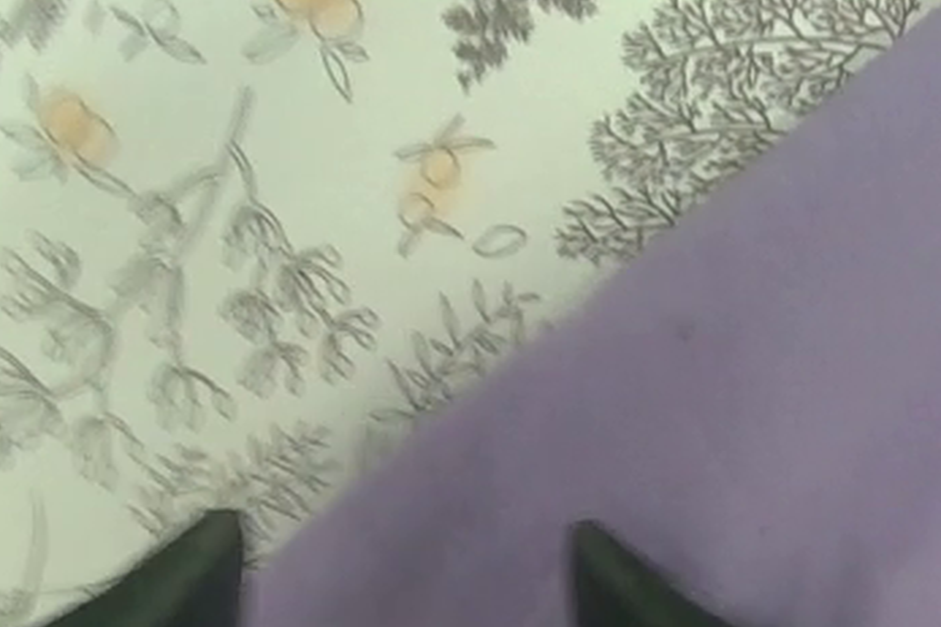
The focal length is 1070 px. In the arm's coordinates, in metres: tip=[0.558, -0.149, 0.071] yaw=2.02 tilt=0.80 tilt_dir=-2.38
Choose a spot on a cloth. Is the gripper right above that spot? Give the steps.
Cloth: at (939, 405)
Where the gripper would land: (487, 472)
Error right in the image: about 0.077 m
Error up in the image: about 0.016 m
Image right, in the arm's axes = (cos(yaw), sin(yaw)) = (cos(2.02), sin(2.02)) = (-0.434, 0.901)
Image up, in the arm's axes = (-sin(yaw), cos(yaw)) = (-0.901, -0.434)
Move = error right * image right + error up * image up = 0.077 * (-0.434, 0.901) + 0.016 * (-0.901, -0.434) = (-0.048, 0.062) m
Goal = tip + move = (0.558, -0.149) + (-0.048, 0.062) = (0.510, -0.087) m
Distance to move = sqrt((-0.048)^2 + 0.062^2) = 0.078 m
Lined up (within 0.02 m)? 0.078 >= 0.02, so no
